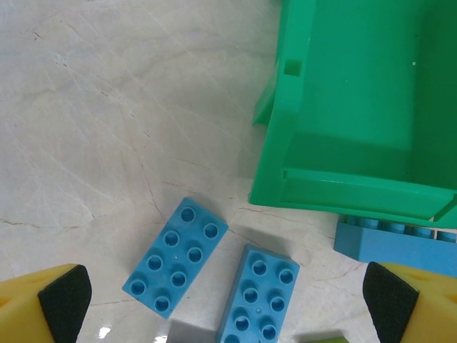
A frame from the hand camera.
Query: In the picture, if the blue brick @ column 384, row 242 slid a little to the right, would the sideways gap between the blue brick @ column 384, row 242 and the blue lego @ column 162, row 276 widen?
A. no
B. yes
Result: B
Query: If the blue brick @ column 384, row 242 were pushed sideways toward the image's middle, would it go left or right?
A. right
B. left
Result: B
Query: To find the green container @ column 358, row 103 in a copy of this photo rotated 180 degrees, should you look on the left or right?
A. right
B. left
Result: B
